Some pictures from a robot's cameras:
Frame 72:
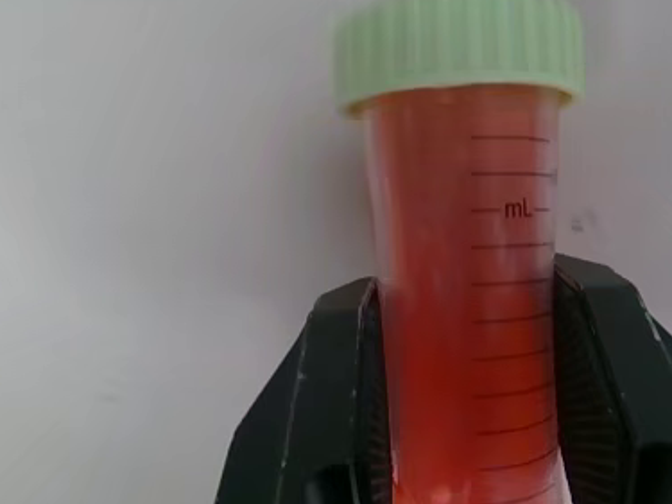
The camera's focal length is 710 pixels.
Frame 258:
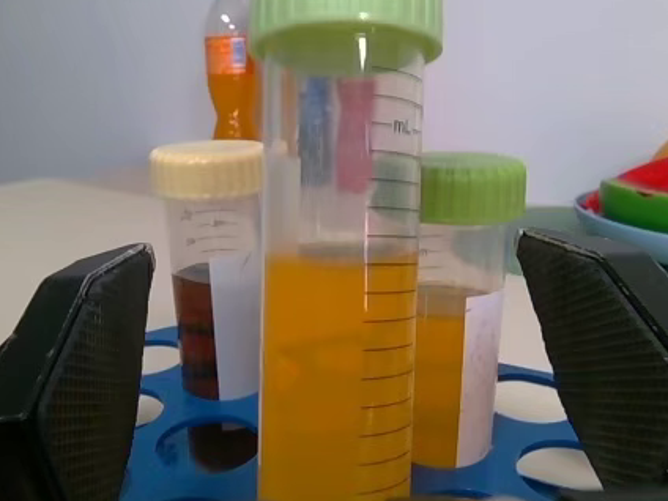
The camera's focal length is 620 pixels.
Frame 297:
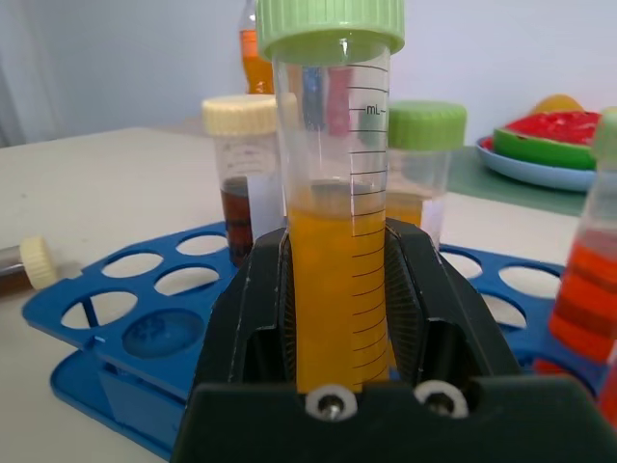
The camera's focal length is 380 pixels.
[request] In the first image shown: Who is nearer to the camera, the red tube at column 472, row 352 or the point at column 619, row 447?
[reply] the point at column 619, row 447
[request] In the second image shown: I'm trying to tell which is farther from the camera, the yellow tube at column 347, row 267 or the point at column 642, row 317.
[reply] the yellow tube at column 347, row 267
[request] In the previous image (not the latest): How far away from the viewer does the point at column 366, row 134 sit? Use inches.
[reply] 4.0 inches
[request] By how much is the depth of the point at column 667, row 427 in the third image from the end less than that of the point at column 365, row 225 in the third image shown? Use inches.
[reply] 1.1 inches
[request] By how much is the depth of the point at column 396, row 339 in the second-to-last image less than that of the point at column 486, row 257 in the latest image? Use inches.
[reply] 2.6 inches
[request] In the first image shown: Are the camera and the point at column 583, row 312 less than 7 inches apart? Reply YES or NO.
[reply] YES
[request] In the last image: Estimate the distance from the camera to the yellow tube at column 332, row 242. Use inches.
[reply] 3.5 inches
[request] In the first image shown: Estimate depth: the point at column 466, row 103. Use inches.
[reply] 3.1 inches
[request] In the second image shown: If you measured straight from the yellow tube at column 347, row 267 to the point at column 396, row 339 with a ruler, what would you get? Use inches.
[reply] 0.6 inches
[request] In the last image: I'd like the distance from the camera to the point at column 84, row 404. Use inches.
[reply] 6.1 inches
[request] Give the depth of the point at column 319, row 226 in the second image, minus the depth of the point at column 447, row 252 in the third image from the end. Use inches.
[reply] 0.9 inches
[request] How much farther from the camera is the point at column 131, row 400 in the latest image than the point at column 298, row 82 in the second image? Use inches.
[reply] 1.2 inches
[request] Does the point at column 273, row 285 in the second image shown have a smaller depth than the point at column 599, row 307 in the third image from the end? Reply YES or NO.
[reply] NO
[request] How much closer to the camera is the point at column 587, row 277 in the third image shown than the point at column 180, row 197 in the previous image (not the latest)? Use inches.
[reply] 2.1 inches
